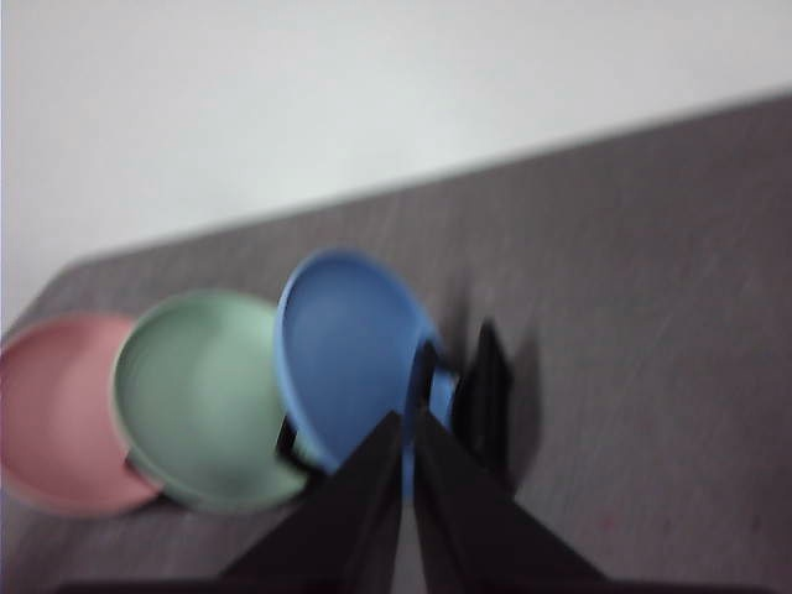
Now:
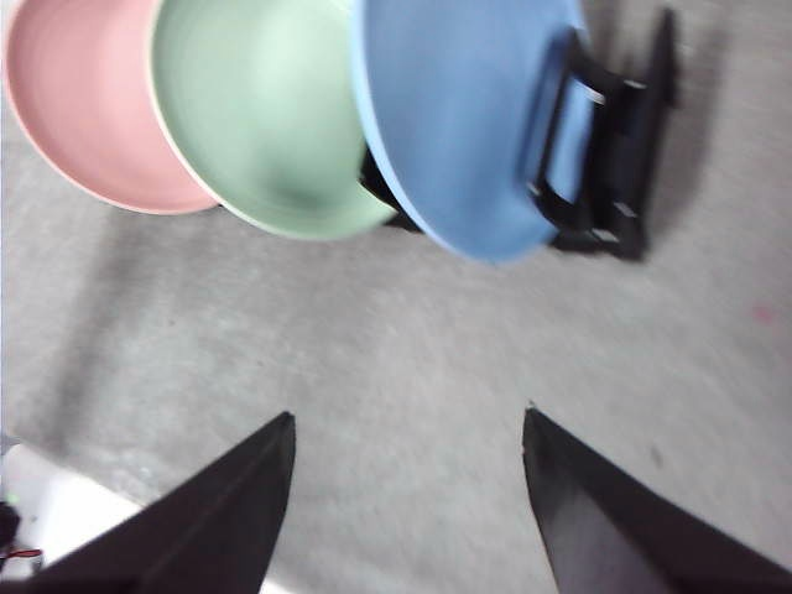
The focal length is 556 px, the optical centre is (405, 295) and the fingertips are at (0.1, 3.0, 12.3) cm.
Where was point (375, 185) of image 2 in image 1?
[290, 454]
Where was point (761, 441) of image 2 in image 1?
out of view
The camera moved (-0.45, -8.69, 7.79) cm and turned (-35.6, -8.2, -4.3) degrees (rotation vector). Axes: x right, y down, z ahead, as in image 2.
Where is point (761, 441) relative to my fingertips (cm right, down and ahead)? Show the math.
In image 1: out of view, so can't triangulate
Estimated depth: about 29.8 cm
Right of the camera: about 18.9 cm
Down from the camera: about 7.8 cm
Offset = (right, down, depth) - fingertips = (18.9, 7.8, 29.8) - (0.1, 3.0, 12.3) = (18.8, 4.8, 17.5) cm
Between the fingers? no
